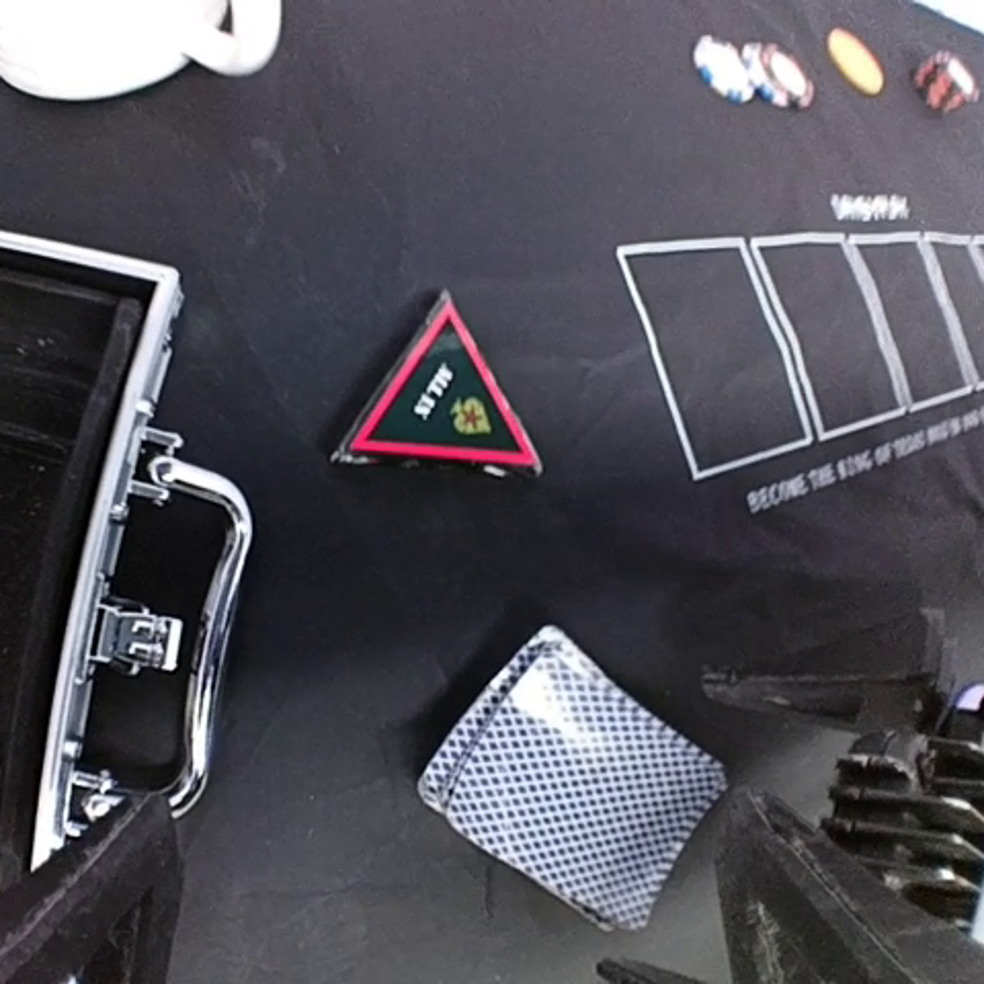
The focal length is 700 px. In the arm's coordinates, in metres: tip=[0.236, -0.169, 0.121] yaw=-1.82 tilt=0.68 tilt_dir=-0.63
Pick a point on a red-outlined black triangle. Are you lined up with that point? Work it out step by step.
Red-outlined black triangle: at (359, 449)
Spot straight below the gripper: (341, 719)
Error right in the image ≈ 0.004 m
Error up in the image ≈ 0.082 m
Image right, in the arm's axes = (cos(yaw), sin(yaw)) = (cos(-1.82), sin(-1.82)) = (-0.247, -0.969)
Image up, in the arm's axes = (-sin(yaw), cos(yaw)) = (0.969, -0.247)
Move = error right · image right + error up · image up = 0.004 · (-0.247, -0.969) + 0.082 · (0.969, -0.247) = (0.078, -0.024) m
Goal = tip + move = (0.236, -0.169) + (0.078, -0.024) = (0.314, -0.193) m
Length of the move = √(0.078² + (-0.024)²) = 0.082 m
Lined up (within 0.02 m)? 0.082 ≥ 0.02, so no
